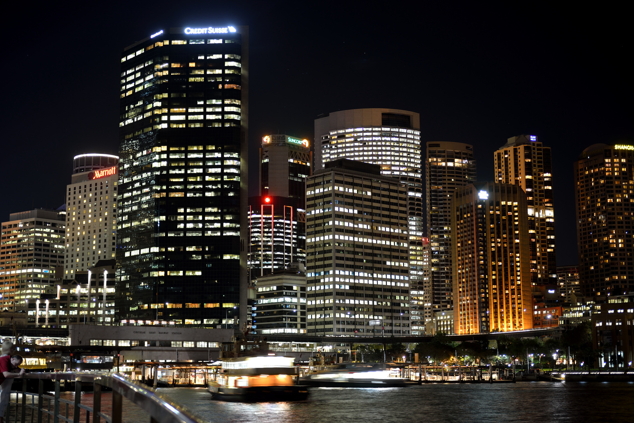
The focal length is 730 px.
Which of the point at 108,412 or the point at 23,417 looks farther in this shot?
the point at 108,412

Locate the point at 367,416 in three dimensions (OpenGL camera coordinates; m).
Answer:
(5.54, -22.47, -79.62)

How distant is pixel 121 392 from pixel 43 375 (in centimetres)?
691

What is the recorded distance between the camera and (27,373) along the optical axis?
15914 millimetres

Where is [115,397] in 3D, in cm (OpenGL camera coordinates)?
(-264, -244, -954)

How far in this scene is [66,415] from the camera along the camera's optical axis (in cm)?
1426

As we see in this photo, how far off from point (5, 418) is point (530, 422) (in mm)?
66891

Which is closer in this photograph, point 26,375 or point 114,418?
point 114,418

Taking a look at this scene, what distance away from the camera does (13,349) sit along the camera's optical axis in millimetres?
17234

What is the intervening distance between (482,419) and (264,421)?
24.1 meters

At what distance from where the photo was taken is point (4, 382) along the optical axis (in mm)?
15656

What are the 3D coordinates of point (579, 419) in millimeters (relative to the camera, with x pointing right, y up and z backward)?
(28687, -22757, -79438)

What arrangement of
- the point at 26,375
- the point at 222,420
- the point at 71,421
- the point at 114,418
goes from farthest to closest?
the point at 222,420, the point at 26,375, the point at 71,421, the point at 114,418

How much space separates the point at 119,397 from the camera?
9.48 m

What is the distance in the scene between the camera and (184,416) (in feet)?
23.1

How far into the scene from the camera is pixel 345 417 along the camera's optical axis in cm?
7856

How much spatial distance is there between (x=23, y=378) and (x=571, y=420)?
2889 inches

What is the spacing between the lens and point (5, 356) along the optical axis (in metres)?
15.6

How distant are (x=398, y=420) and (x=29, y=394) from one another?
63567mm

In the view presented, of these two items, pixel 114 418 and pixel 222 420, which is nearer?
pixel 114 418

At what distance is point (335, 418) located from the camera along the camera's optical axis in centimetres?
7594

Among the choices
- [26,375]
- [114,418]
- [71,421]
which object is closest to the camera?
[114,418]

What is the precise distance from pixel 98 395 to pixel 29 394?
269 inches
